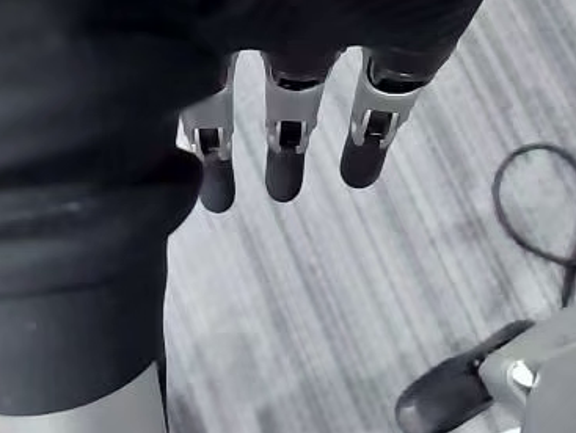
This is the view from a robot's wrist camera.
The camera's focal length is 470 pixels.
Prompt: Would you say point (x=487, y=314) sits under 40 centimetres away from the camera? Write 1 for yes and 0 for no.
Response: 0

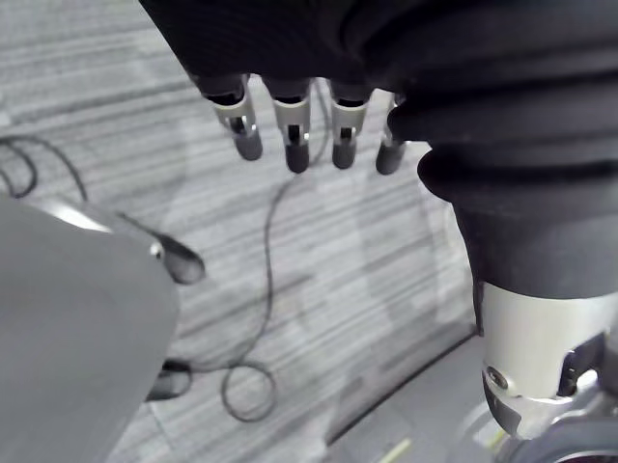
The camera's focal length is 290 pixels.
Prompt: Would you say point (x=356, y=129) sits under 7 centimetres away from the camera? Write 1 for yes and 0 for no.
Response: 0

